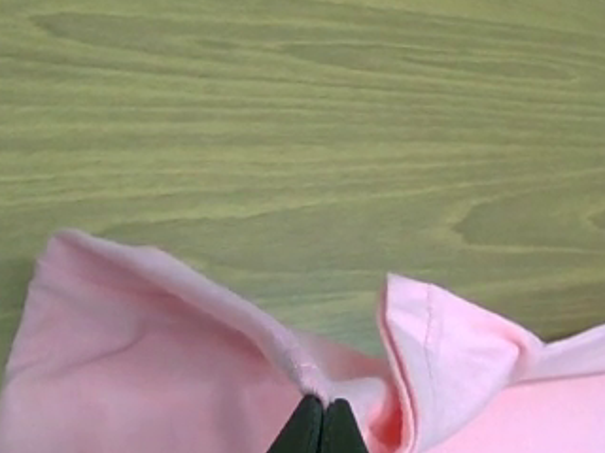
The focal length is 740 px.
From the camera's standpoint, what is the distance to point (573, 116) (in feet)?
1.540

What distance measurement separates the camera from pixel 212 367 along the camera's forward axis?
0.290m

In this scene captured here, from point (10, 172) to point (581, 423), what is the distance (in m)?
0.309

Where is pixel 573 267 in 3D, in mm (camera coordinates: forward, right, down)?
(429, 161, 24)

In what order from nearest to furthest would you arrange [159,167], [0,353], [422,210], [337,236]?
1. [0,353]
2. [159,167]
3. [337,236]
4. [422,210]

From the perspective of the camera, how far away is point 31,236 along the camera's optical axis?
0.968 feet

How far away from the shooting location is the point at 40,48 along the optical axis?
322mm

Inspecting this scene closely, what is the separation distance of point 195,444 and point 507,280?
0.204 metres

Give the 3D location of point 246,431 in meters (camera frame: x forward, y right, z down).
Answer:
(0.285, -0.022, 0.080)

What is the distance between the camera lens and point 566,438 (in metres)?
0.380

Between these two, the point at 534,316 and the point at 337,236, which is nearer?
the point at 337,236

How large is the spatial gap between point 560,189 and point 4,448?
0.335m

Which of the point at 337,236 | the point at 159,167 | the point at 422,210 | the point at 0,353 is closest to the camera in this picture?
the point at 0,353

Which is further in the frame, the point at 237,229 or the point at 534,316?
the point at 534,316

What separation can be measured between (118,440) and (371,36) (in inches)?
9.83

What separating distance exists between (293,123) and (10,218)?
0.140 metres

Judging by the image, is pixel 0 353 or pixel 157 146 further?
pixel 157 146

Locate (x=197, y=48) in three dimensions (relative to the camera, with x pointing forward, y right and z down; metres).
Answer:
(0.357, -0.047, -0.081)

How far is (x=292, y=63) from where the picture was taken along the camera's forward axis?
14.96 inches

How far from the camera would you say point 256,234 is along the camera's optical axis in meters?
0.340

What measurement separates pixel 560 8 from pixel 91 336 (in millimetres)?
376

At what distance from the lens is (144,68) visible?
34.1 centimetres

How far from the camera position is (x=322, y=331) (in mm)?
339
